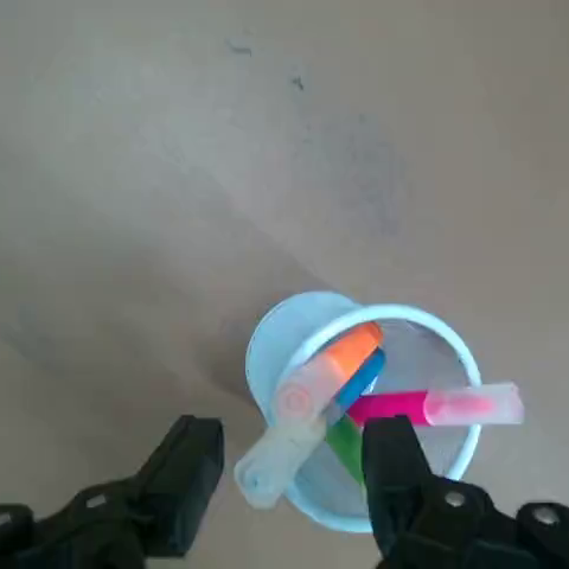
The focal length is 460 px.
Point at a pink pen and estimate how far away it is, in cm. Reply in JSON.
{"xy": [493, 403], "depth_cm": 17.3}
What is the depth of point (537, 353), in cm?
31.5
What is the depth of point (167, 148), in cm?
23.0
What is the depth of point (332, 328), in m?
0.171
